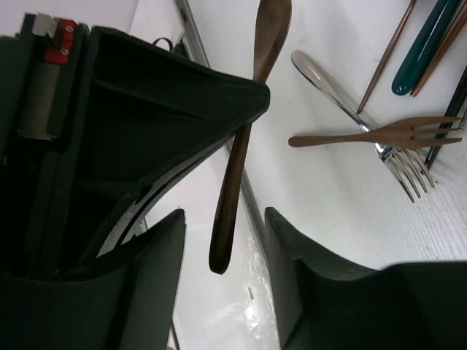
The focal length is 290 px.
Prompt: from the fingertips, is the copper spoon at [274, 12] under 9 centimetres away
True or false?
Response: False

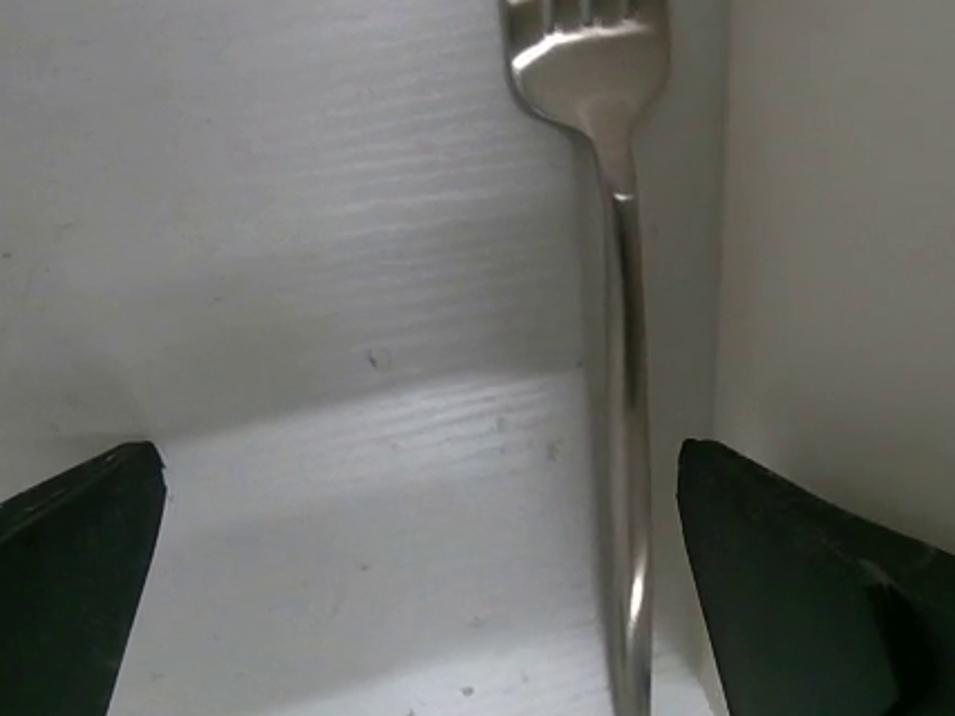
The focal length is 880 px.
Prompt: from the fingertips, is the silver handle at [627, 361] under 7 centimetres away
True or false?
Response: True

